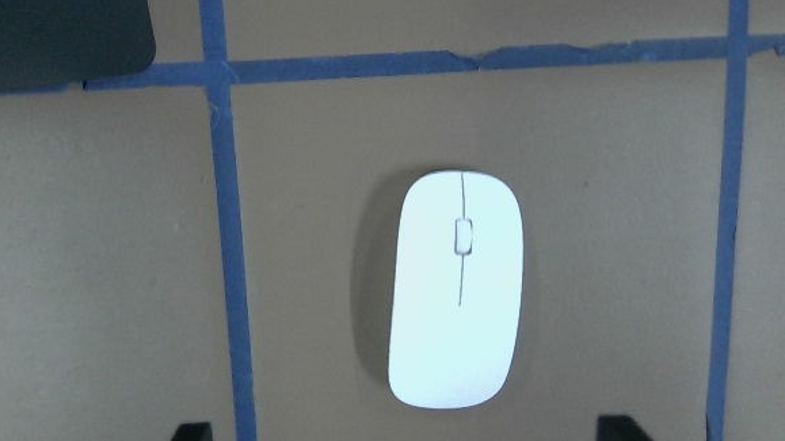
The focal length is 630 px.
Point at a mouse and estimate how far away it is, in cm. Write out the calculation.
Location: (457, 278)
Opposite edges: (448, 408), (466, 171)
Span in pixels = sqrt((466 - 448)^2 + (408 - 171)^2) = 238 px
Physical span: about 11.3 cm
Distance = focal length * physical span / span in pixels = 630 * 11.3 / 238 = 29.9 cm
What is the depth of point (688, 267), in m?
0.311
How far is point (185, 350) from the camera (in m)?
0.296
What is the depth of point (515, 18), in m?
0.281
